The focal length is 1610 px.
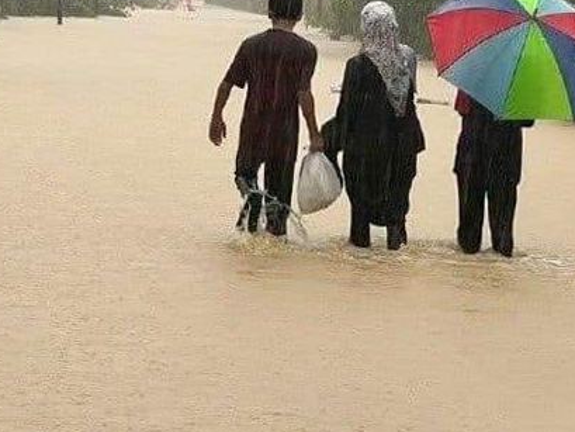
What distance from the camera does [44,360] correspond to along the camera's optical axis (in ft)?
21.8

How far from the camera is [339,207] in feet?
40.8

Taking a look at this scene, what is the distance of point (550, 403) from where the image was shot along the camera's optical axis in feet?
20.9

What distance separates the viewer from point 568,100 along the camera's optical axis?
9.51 meters

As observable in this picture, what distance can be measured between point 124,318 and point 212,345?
71 centimetres

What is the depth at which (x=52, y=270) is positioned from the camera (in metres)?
8.95

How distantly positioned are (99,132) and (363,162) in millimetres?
8958

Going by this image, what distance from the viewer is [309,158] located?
9.35 metres

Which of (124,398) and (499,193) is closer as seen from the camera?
(124,398)

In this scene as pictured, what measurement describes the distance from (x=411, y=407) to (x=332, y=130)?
12.0 ft

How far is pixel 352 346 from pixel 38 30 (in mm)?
53768

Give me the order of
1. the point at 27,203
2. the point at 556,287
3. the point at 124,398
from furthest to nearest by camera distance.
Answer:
the point at 27,203
the point at 556,287
the point at 124,398

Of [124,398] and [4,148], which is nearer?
[124,398]

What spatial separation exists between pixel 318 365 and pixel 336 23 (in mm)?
55875

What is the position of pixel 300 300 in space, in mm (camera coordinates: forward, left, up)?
(8265, -65, -433)

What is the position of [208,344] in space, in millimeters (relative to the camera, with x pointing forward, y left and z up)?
(7178, 350, -569)

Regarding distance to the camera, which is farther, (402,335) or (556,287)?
(556,287)

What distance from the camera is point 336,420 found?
5926 mm

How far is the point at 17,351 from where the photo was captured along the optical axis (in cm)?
680

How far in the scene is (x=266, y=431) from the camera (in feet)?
18.8

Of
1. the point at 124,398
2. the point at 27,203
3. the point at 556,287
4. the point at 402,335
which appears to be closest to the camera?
the point at 124,398

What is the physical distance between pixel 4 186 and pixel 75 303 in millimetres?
4957

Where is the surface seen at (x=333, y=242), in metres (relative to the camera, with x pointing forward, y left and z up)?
(10.06, -0.29, -0.17)
